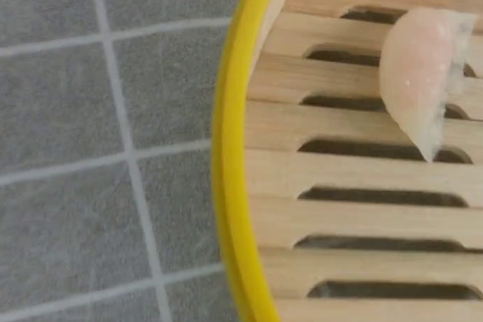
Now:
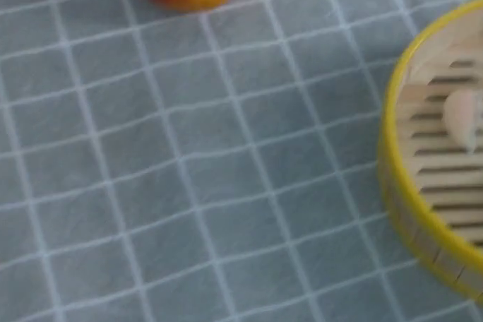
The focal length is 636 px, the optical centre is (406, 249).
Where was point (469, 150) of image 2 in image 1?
[426, 154]
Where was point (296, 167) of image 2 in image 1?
[36, 120]
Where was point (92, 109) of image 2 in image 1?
out of view
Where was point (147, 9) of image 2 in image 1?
out of view
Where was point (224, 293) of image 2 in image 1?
out of view
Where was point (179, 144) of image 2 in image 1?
out of view
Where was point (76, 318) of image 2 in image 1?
out of view
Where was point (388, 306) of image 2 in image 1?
out of view
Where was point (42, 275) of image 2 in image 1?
out of view
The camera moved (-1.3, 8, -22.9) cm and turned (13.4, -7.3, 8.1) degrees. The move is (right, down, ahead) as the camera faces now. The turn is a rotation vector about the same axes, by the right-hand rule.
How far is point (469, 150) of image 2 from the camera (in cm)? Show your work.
Match in image 1: (426, 154)
Lens distortion: small
Without the rotation = (426, 154) rotated by (-13.4, 7.3, -8.1) degrees = (504, 295)
Disparity in y = 295 - 150 = 145 px
Pixels from centre = 295 - 249 = 46 px
Depth = (focal length × move down - pixels from centre × move ahead) / disparity = (636 × 8 - 46 × (-22.9)) / 145 = (5088 - (-1053.4)) / 145 = 6141.4 / 145 = 42.4 cm
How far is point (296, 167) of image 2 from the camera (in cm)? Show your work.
Match in image 1: (36, 120)
Lens distortion: small
Without the rotation = (36, 120) rotated by (-13.4, 7.3, -8.1) degrees = (137, 317)
Disparity in x = 137 - 296 = -159 px
Pixels from centre = 137 - 406 = -269 px
Depth = (focal length × move right - pixels from centre × move ahead) / disparity = (636 × (-1.3) - (-269) × (-22.9)) / (-159) = (-826.8 - 6160.1) / (-159) = -6986.9 / (-159) = 43.9 cm
